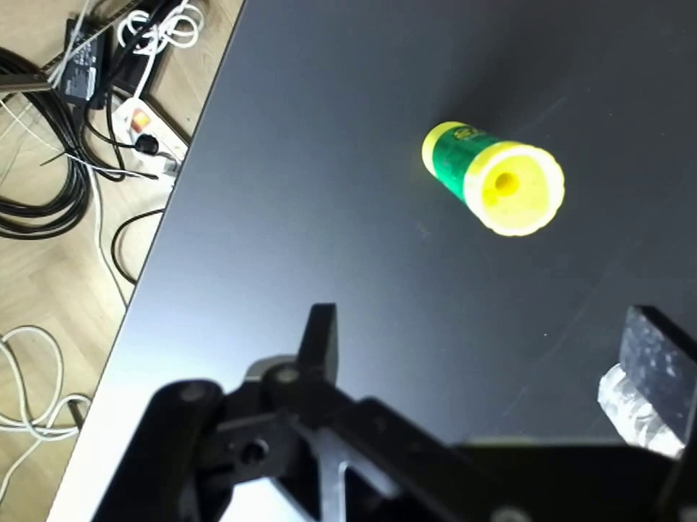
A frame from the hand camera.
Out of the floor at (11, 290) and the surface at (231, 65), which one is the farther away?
floor at (11, 290)
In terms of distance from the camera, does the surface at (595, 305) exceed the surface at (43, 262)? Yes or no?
No.
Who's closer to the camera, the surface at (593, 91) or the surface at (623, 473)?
surface at (623, 473)
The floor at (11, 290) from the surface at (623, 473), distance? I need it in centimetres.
125.5
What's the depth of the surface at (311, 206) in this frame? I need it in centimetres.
29.2
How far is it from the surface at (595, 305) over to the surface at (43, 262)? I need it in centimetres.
108.1
